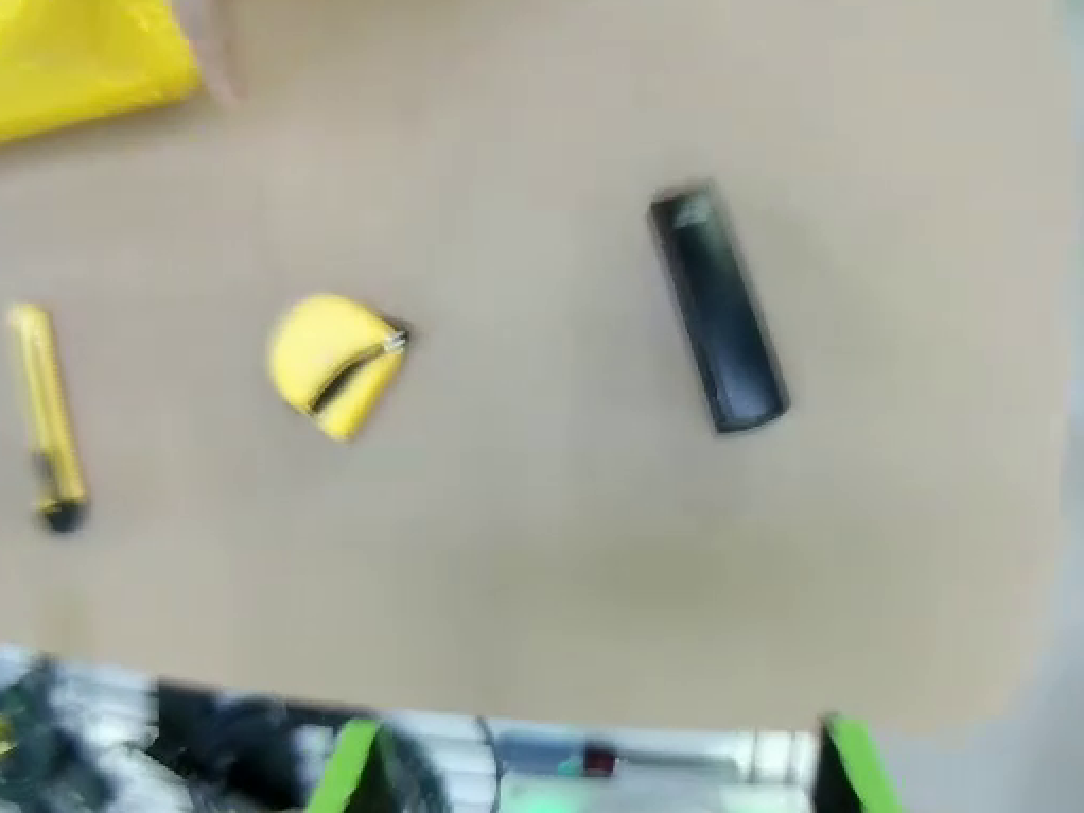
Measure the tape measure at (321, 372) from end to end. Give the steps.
True size: about 6.3 cm
Edge pixels: (296, 411), (366, 304)
Size in the image = sqrt((366 - 296)^2 + (411 - 304)^2) = 128 px
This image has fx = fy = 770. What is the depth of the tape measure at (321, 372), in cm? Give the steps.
Depth = focal length * true size / size in the image = 770 * 6.3 / 128 = 37.9 cm
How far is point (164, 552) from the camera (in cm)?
39.9
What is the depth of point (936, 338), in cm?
36.7
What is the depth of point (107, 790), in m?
0.59
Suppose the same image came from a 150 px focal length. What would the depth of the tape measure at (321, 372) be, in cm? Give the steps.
Depth = focal length * true size / size in the image = 150 * 6.3 / 128 = 7.4 cm
